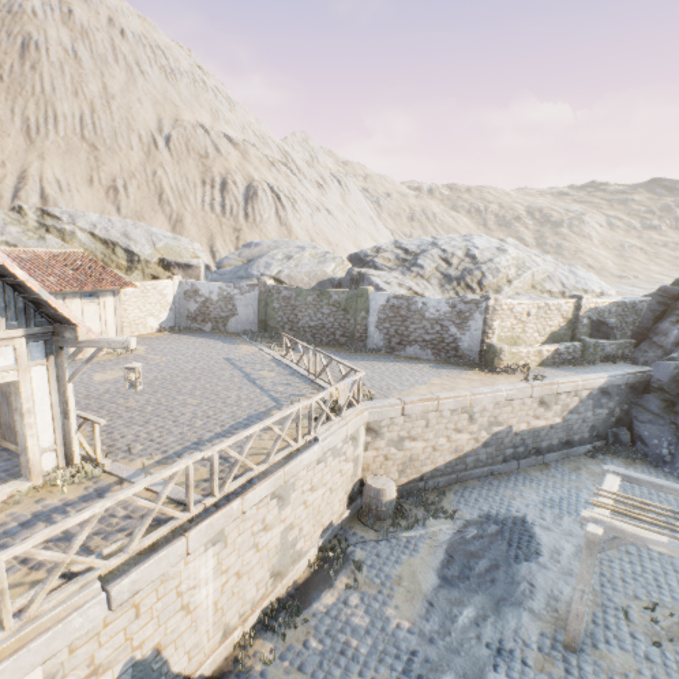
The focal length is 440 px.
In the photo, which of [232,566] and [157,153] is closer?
[232,566]

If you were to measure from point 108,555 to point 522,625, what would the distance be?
29.2 feet

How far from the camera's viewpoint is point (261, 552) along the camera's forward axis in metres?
9.18

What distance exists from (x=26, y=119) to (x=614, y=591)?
218ft

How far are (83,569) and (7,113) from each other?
63289 mm

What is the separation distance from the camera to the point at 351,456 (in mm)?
13050

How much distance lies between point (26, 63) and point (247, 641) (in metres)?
73.9

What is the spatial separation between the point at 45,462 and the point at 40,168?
50738 millimetres

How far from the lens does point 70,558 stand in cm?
531

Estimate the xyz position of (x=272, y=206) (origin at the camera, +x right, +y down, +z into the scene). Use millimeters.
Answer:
(-8514, -16321, 54502)

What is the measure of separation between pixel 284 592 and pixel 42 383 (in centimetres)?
712

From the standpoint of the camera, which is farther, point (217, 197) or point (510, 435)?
point (217, 197)

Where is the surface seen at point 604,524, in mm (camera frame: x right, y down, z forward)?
(5049, 3559, 8507)

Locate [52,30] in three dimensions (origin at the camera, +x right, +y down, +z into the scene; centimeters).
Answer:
(-4118, -4399, 6229)

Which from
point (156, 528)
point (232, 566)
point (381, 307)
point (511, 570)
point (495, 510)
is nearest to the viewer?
point (156, 528)

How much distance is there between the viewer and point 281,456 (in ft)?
31.7

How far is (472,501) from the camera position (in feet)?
48.7

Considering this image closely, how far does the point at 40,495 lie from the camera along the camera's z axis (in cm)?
779

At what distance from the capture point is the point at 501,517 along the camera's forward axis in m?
14.0

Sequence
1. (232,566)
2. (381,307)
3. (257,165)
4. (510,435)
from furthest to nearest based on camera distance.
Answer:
(257,165) > (381,307) > (510,435) > (232,566)

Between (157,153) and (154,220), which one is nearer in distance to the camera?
(154,220)

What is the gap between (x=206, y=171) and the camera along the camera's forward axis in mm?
56959

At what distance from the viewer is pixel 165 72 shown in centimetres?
7210
